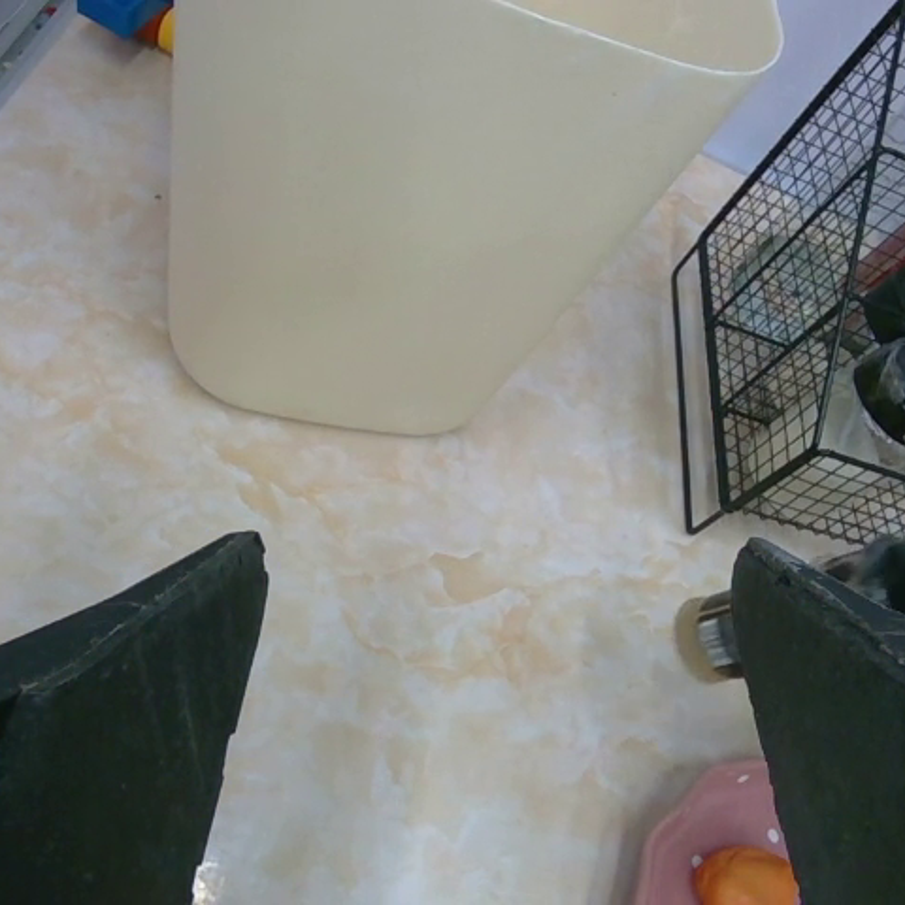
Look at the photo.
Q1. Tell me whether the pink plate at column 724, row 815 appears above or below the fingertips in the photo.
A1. below

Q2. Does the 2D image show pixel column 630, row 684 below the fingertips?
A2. yes

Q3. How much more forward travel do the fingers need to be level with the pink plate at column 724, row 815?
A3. 4.4cm

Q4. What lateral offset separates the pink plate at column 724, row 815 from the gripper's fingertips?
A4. right 11.9cm

